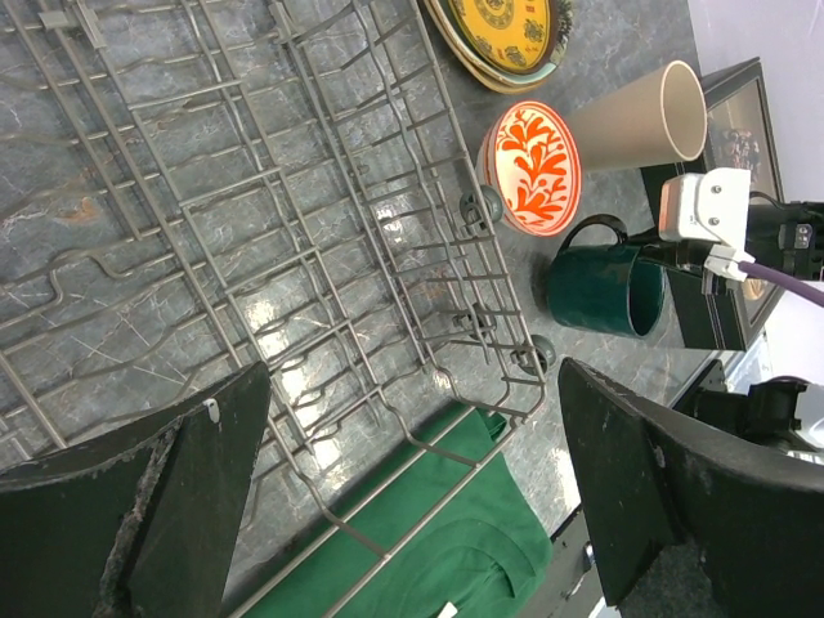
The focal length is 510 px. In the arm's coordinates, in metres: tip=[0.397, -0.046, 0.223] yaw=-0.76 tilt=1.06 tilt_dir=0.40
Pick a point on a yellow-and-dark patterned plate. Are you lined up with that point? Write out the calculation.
Yellow-and-dark patterned plate: pixel (510, 32)
Where the gripper would land if it went straight down: (222, 354)
Offset right in the image: about 0.241 m
Offset up in the image: about 0.289 m
Image right, in the arm's axes = (cos(yaw), sin(yaw)) = (cos(-0.76), sin(-0.76)) = (0.725, -0.689)
Image up, in the arm's axes = (-sin(yaw), cos(yaw)) = (0.689, 0.725)
Move = offset right * image right + offset up * image up = 0.241 * (0.725, -0.689) + 0.289 * (0.689, 0.725) = (0.374, 0.043) m
Goal = tip + move = (0.397, -0.046) + (0.374, 0.043) = (0.771, -0.003) m
Distance to move = sqrt(0.374^2 + 0.043^2) = 0.376 m
Lined up (within 0.02 m)? 0.376 >= 0.02, so no
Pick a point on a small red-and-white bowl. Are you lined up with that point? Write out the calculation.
Small red-and-white bowl: pixel (528, 157)
Where the gripper would land if it went straight down: (222, 354)
Offset right in the image: about 0.270 m
Offset up in the image: about 0.179 m
Image right, in the arm's axes = (cos(yaw), sin(yaw)) = (cos(-0.76), sin(-0.76)) = (0.725, -0.689)
Image up, in the arm's axes = (-sin(yaw), cos(yaw)) = (0.689, 0.725)
Move = offset right * image right + offset up * image up = 0.270 * (0.725, -0.689) + 0.179 * (0.689, 0.725) = (0.319, -0.056) m
Goal = tip + move = (0.397, -0.046) + (0.319, -0.056) = (0.716, -0.102) m
Distance to move = sqrt(0.319^2 + (-0.056)^2) = 0.324 m
Lined up (within 0.02 m)? 0.324 >= 0.02, so no
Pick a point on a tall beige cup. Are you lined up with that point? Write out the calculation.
Tall beige cup: pixel (650, 122)
Where the gripper would land if it went straight down: (222, 354)
Offset right in the image: about 0.323 m
Offset up in the image: about 0.194 m
Image right, in the arm's axes = (cos(yaw), sin(yaw)) = (cos(-0.76), sin(-0.76)) = (0.725, -0.689)
Image up, in the arm's axes = (-sin(yaw), cos(yaw)) = (0.689, 0.725)
Move = offset right * image right + offset up * image up = 0.323 * (0.725, -0.689) + 0.194 * (0.689, 0.725) = (0.368, -0.082) m
Goal = tip + move = (0.397, -0.046) + (0.368, -0.082) = (0.765, -0.128) m
Distance to move = sqrt(0.368^2 + (-0.082)^2) = 0.377 m
Lined up (within 0.02 m)? 0.377 >= 0.02, so no
